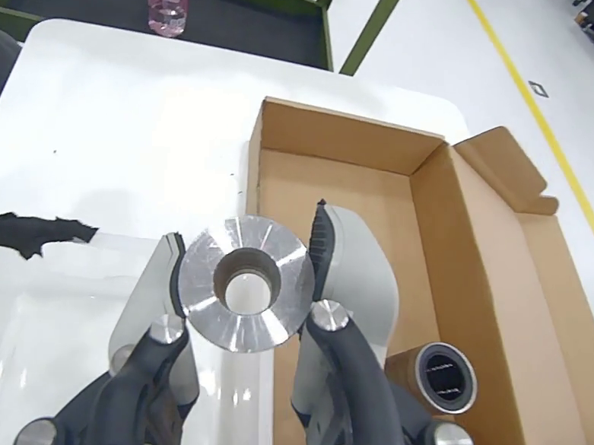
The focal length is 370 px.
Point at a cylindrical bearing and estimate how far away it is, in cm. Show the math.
Position in the image: (289, 284)
Edge pixels: (182, 306), (310, 263)
Size in pixels = √((310 - 182)² + (306 - 263)²) = 135 px
True size ≈ 4.1 cm
Distance from the camera = focal length × true size / size in pixels = 370 × 4.1 / 135 = 11.2 cm
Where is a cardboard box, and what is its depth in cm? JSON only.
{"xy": [468, 232], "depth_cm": 35.3}
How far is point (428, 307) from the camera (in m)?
0.372
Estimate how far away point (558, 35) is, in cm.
253.7
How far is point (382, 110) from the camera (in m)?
0.500
